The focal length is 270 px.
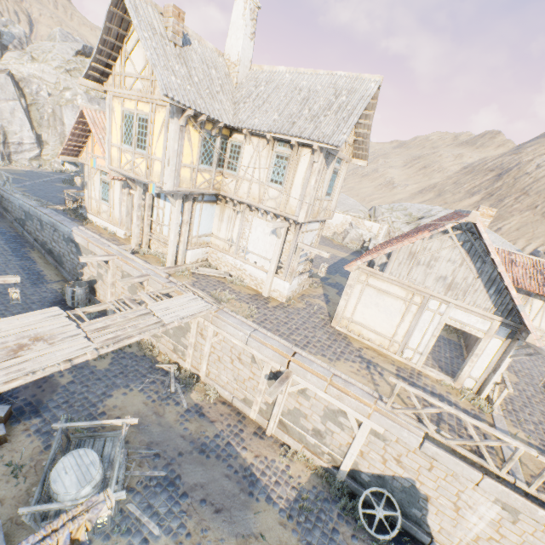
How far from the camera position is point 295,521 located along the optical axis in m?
7.89

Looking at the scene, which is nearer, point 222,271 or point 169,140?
point 169,140

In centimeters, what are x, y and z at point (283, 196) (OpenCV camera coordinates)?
(45, -326, 1164)

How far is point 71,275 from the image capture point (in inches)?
626

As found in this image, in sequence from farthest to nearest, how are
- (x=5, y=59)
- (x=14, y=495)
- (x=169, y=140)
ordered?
(x=5, y=59) > (x=169, y=140) > (x=14, y=495)

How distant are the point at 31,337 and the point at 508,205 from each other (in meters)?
65.8

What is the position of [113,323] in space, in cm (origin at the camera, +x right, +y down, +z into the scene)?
(-491, 157, 843)

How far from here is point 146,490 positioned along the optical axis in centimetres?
769

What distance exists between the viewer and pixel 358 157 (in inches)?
545

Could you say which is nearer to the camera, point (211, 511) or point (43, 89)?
point (211, 511)

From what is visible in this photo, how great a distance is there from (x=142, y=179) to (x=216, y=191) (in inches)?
126

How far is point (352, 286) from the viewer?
11.3m

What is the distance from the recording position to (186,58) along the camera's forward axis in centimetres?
1047

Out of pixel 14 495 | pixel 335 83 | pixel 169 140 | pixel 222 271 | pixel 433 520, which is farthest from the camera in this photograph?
pixel 222 271

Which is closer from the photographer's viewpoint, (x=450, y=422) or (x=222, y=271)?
(x=450, y=422)

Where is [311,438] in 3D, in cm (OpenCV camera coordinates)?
(136, 582, 953)

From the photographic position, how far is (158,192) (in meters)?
11.0

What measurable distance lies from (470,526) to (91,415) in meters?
11.9

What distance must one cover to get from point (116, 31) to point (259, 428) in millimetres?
15398

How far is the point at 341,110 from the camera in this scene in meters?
10.5

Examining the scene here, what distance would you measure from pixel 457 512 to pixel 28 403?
535 inches

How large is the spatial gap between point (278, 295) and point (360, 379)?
5377 millimetres

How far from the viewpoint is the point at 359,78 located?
11.1 metres
